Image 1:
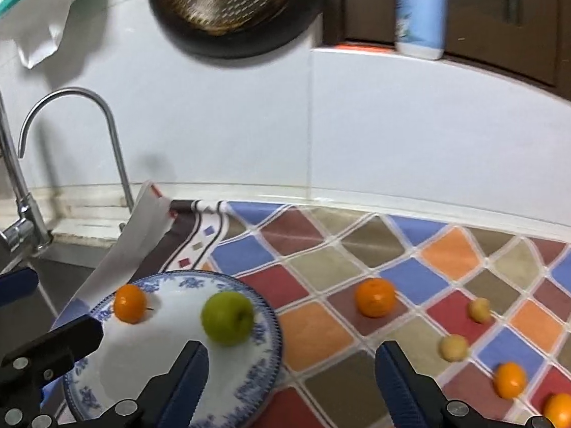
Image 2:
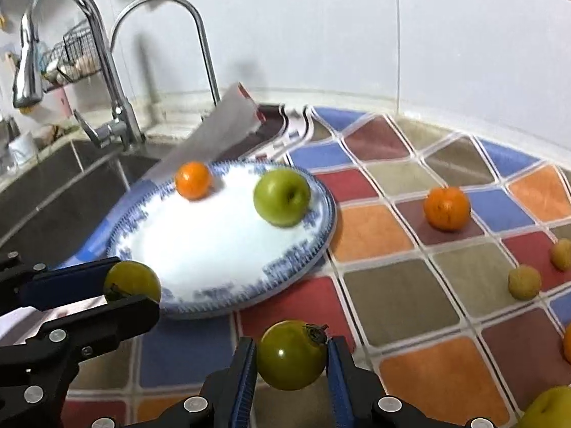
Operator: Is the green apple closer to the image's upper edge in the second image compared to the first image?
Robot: Yes.
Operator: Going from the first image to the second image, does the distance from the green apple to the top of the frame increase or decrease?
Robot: Decrease.
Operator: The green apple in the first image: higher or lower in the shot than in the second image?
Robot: Lower.
